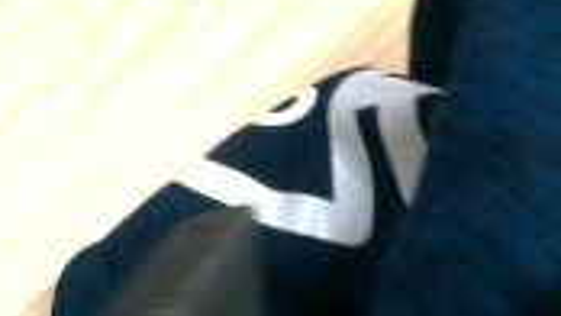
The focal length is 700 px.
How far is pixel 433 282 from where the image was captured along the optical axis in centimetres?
11.5

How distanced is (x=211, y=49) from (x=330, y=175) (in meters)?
0.132

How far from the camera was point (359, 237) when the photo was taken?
172mm

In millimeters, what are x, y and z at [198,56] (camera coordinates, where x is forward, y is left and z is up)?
(292, 31, 40)

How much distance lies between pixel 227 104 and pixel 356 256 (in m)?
0.121

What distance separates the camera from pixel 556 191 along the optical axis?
4.44 inches

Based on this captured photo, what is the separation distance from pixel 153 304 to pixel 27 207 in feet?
0.572

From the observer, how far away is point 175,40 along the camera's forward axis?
0.295 meters

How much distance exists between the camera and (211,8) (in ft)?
1.021

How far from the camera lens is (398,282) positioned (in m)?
0.103

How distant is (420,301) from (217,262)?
0.044m

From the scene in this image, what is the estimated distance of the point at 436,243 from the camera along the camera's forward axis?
0.110 metres

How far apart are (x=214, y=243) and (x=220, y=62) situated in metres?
0.208

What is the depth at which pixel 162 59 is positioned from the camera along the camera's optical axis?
0.288 meters

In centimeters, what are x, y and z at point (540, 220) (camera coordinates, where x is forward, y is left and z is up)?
(11.1, -4.3, -1.0)

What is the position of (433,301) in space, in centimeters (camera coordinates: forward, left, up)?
(11.4, -2.6, -2.4)

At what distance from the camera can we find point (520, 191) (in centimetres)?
11.4
